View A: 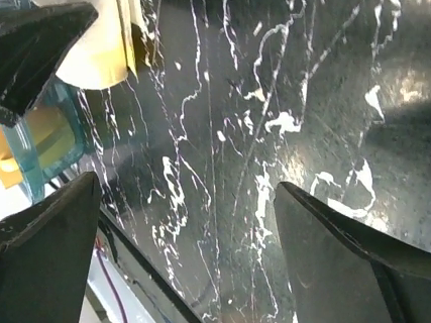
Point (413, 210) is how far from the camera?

15 cm.

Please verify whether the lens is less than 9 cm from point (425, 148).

No.

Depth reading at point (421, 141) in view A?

13 cm.

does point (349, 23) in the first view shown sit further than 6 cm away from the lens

Yes.

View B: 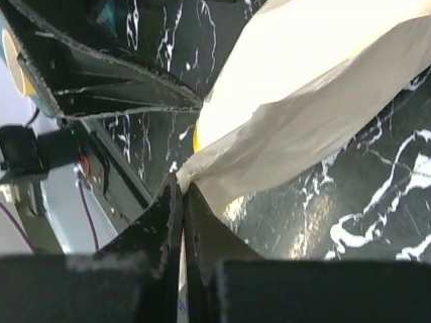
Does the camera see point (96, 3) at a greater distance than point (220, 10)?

No.

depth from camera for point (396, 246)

24 cm.

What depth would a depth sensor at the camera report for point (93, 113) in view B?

22 cm.

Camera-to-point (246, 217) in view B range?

35 cm.

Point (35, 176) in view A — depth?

41 cm.

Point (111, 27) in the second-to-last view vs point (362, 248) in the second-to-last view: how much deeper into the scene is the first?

16 cm.

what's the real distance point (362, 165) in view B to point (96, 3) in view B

20 cm.

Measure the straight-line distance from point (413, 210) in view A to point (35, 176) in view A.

37 cm.

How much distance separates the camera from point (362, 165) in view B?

24 cm.

